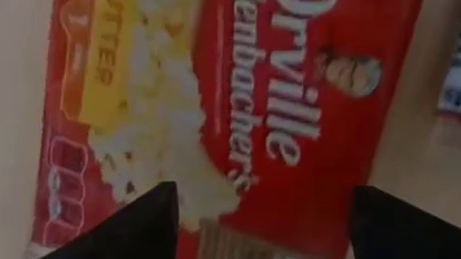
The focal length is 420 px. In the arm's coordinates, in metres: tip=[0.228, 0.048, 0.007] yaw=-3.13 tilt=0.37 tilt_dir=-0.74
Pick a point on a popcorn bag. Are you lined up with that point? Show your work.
Popcorn bag: pixel (236, 3)
Where the gripper would land: (272, 203)
Offset right in the image ≈ -0.008 m
Offset up in the image ≈ 0.052 m
Image right, in the arm's axes = (cos(yaw), sin(yaw)) = (cos(-3.13), sin(-3.13)) = (-1.000, -0.012)
Image up, in the arm's axes = (-sin(yaw), cos(yaw)) = (0.012, -1.000)
Move = offset right × image right + offset up × image up = -0.008 × (-1.000, -0.012) + 0.052 × (0.012, -1.000) = (0.009, -0.052) m
Target = tip + move = (0.228, 0.048) + (0.009, -0.052) = (0.237, -0.004) m
Distance to move = √(0.009² + (-0.052)²) = 0.053 m
Lined up (within 0.02 m)? 0.053 ≥ 0.02, so no
